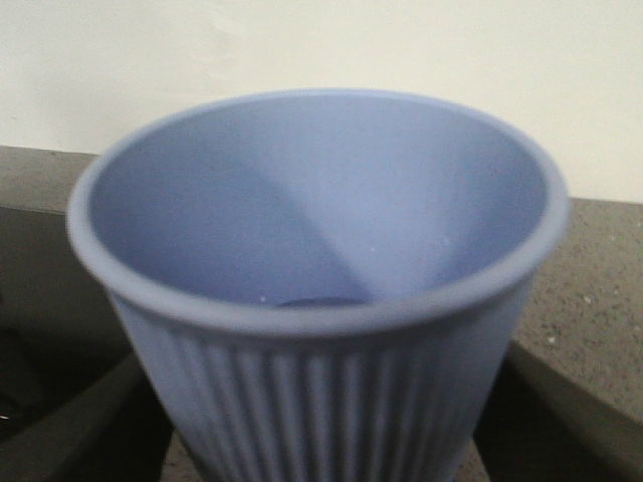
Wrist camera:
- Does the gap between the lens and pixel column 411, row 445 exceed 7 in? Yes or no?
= no
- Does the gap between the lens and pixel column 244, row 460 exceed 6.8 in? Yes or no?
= no
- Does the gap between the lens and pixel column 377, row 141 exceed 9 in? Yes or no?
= no
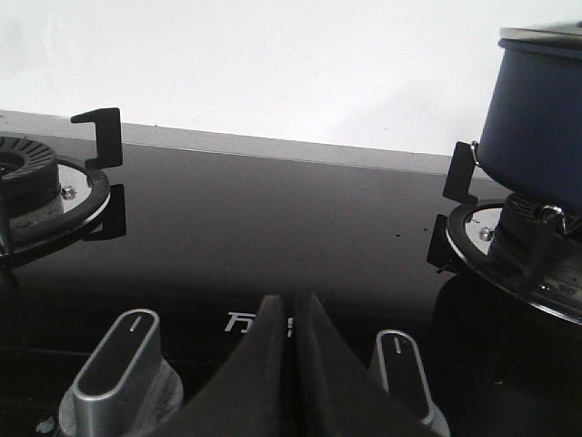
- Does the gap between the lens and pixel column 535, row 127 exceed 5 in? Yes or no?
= yes
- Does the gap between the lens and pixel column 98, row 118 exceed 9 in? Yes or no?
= yes
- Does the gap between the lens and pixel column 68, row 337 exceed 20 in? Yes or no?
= no
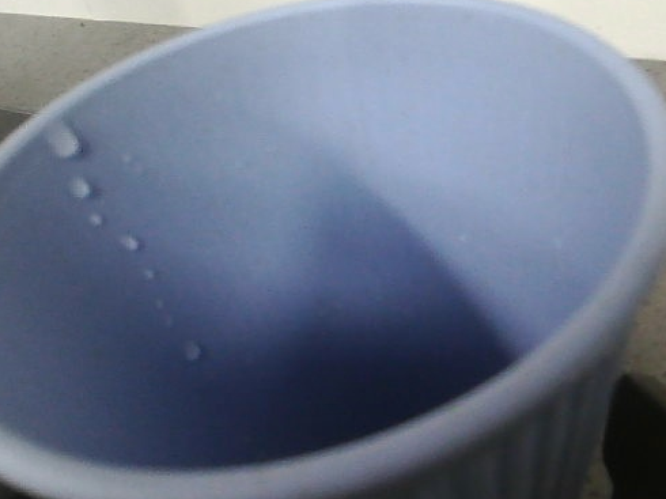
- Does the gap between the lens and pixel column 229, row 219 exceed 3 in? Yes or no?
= yes
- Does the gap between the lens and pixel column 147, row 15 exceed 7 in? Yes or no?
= yes
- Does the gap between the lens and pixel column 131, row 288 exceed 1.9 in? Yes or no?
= yes
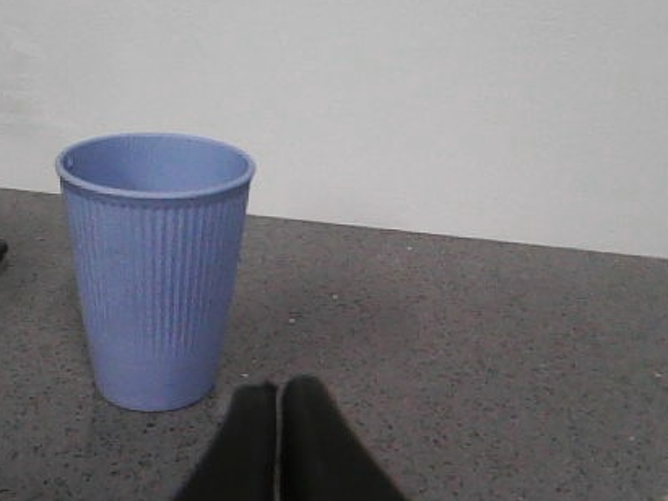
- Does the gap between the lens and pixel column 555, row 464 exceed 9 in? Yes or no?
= yes
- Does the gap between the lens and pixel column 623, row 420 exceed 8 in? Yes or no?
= yes
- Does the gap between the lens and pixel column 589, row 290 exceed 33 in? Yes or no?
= no
